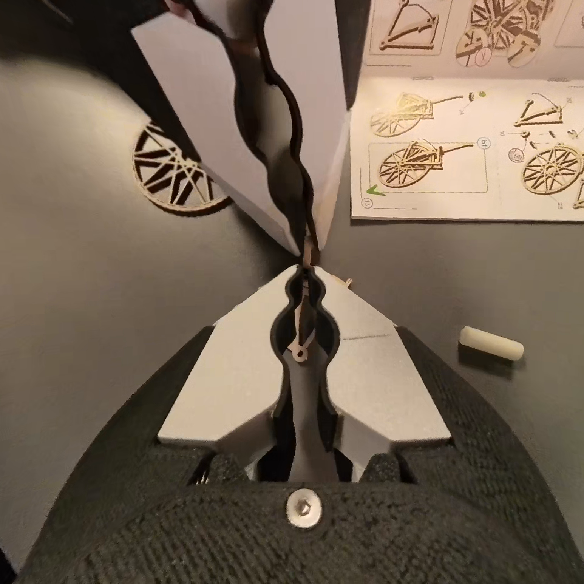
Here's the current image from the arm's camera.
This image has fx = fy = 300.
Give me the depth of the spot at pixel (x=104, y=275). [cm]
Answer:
16.6
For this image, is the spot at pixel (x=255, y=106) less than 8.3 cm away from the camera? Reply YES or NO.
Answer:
NO
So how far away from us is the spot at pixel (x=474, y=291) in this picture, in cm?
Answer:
15.6
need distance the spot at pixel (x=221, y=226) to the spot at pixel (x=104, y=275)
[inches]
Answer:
2.6
